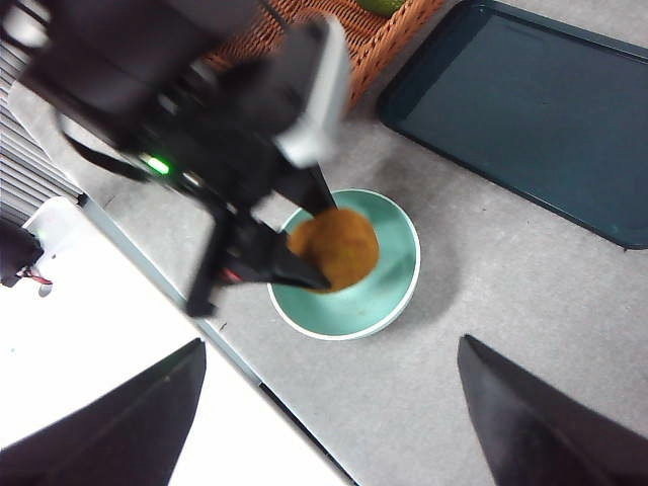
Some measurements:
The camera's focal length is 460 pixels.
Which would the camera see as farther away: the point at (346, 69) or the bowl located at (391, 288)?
The bowl located at (391, 288)
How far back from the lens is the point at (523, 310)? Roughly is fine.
338 mm
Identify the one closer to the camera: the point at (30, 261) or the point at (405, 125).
The point at (405, 125)
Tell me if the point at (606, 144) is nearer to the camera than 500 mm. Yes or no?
Yes
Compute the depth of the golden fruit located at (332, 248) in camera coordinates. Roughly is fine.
290 mm
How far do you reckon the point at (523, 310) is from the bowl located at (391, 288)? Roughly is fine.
99 mm
